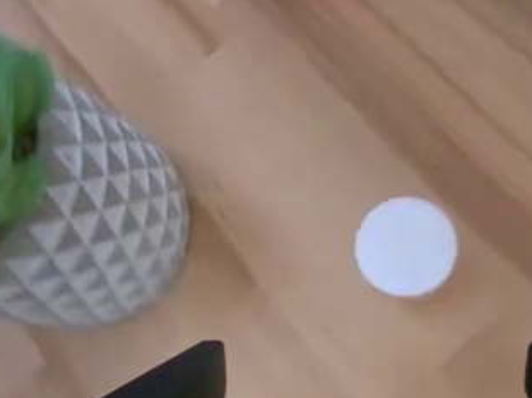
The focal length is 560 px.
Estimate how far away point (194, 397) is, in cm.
8.6
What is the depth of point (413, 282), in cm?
24.2
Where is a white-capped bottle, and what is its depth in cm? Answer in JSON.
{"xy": [406, 248], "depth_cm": 24.5}
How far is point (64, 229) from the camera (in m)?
0.24
